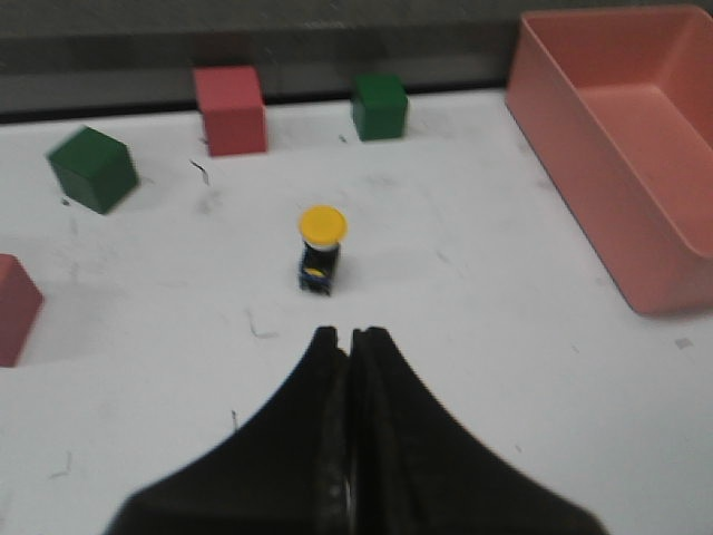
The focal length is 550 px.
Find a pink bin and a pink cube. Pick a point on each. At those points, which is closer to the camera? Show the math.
Pink bin: at (609, 89), depth ≈ 68.7 cm
Pink cube: at (228, 94), depth ≈ 52.4 cm
Compare the depths: 52.4 < 68.7
Answer: pink cube
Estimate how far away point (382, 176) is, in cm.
56.8
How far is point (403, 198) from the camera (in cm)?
55.1
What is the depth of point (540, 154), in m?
0.594
